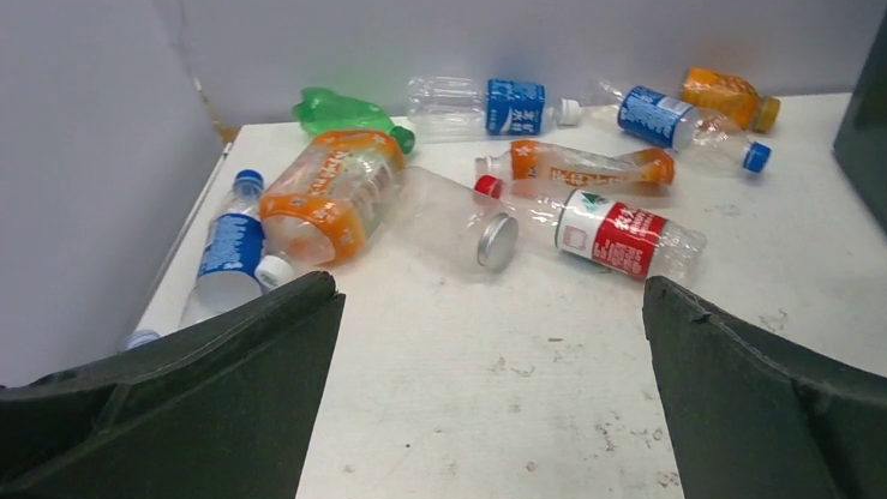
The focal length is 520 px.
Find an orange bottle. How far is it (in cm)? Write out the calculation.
Position in the image: (715, 91)
Edges: (686, 77), (774, 118)
Size in pixels = √((774 − 686)² + (118 − 77)²) = 97 px
Real size ≈ 11.6 cm
Depth = focal length × real size ÷ size in pixels = 520 × 11.6 ÷ 97 = 62.2 cm
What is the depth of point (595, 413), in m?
0.407
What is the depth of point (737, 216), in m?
0.545
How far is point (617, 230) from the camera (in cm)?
46.2
